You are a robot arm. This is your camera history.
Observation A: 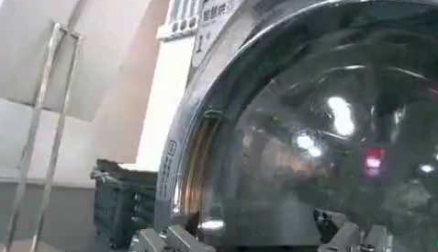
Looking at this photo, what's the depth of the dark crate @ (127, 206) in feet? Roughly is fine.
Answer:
5
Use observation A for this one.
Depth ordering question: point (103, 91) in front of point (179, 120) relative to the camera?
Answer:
No
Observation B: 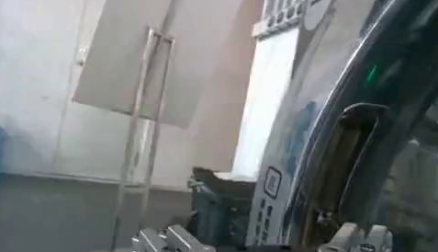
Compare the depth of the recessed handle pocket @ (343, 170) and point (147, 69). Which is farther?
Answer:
point (147, 69)
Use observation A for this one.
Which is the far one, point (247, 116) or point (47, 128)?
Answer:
point (47, 128)
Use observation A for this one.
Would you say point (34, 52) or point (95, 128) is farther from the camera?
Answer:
point (95, 128)
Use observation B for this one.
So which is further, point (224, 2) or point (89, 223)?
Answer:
point (89, 223)
